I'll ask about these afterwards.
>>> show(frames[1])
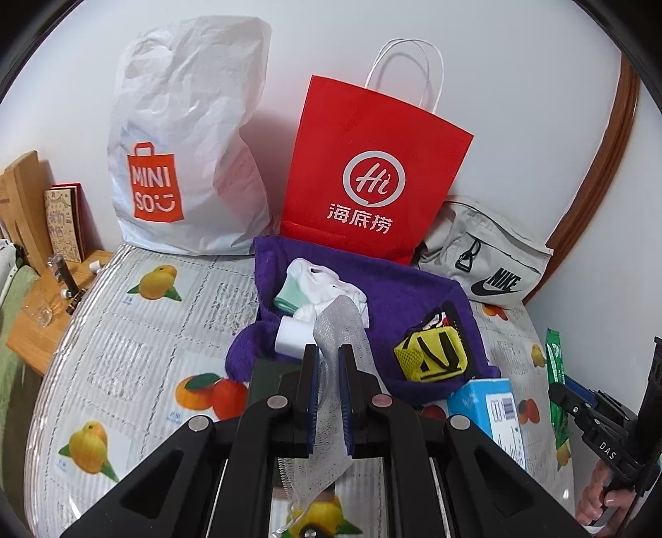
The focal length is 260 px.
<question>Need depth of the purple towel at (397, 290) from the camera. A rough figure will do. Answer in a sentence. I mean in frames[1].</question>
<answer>It's 412 millimetres away.</answer>
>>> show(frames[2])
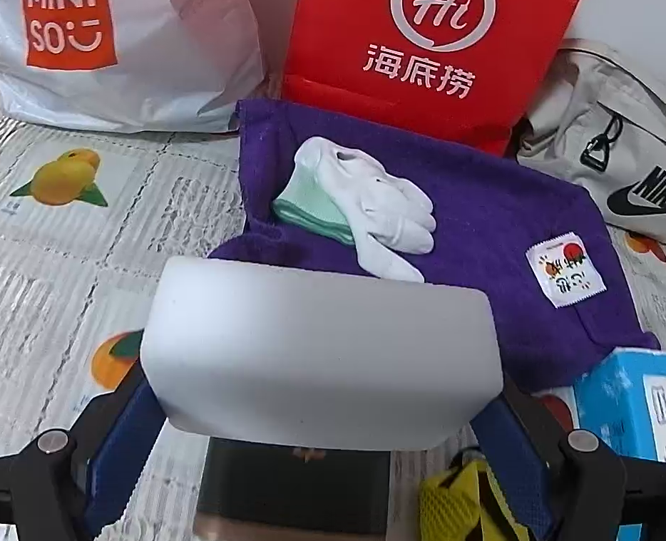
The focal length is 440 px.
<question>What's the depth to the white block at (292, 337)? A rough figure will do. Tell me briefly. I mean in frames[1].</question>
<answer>246 millimetres, roughly.</answer>
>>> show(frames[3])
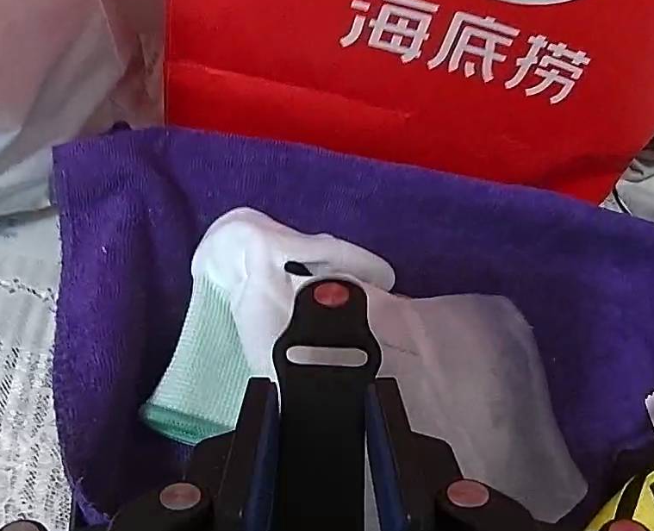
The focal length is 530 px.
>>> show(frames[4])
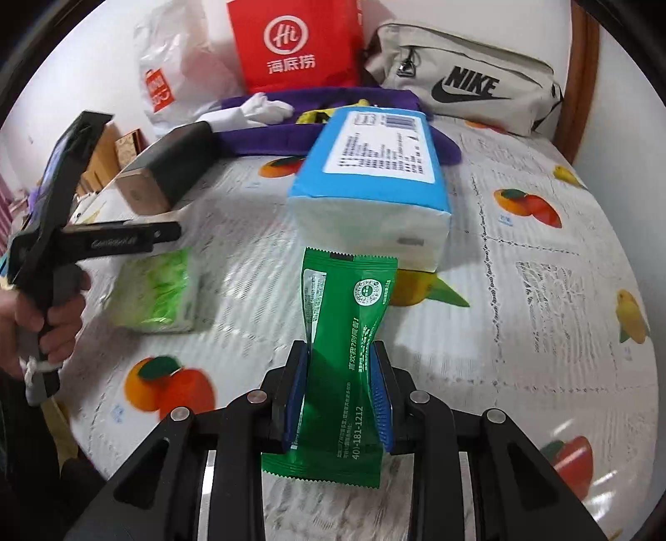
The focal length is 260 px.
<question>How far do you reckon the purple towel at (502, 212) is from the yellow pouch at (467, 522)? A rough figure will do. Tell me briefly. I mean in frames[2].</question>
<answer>Somewhere around 288 millimetres.</answer>
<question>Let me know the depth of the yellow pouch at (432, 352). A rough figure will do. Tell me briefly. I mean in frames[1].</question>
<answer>Looks like 323 millimetres.</answer>
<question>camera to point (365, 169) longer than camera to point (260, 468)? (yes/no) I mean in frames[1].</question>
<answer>yes</answer>
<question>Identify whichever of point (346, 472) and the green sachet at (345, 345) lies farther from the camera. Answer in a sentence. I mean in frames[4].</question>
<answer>The green sachet at (345, 345) is further away.</answer>
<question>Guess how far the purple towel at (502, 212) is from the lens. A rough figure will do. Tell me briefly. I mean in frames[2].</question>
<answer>Roughly 394 millimetres from the viewpoint.</answer>
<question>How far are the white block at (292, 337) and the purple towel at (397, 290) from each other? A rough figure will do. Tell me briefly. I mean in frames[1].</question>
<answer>About 229 millimetres.</answer>
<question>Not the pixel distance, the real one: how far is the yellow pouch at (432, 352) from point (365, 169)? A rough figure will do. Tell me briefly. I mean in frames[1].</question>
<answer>Approximately 264 millimetres.</answer>
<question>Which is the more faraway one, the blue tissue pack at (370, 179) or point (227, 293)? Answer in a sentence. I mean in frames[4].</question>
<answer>Point (227, 293) is the farther one.</answer>
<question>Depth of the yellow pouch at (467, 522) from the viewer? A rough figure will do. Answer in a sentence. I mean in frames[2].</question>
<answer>Its depth is about 194 millimetres.</answer>
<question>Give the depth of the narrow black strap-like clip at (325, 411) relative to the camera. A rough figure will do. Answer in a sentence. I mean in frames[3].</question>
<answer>I'd say 120 millimetres.</answer>
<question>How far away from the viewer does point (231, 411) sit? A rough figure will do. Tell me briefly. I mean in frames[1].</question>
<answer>226 millimetres or so.</answer>
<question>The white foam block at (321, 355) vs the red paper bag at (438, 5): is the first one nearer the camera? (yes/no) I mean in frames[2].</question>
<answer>yes</answer>
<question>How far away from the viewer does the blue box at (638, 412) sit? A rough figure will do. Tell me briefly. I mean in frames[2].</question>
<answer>Looks like 227 millimetres.</answer>
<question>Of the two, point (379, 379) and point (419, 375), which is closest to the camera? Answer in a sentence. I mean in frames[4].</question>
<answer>The nearer one is point (379, 379).</answer>
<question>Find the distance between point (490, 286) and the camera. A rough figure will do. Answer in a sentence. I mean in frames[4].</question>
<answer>It's 152 millimetres away.</answer>
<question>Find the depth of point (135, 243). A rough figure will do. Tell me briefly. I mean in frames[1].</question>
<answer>Looks like 314 millimetres.</answer>
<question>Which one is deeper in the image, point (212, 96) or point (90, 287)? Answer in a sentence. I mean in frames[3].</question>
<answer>The more distant is point (212, 96).</answer>
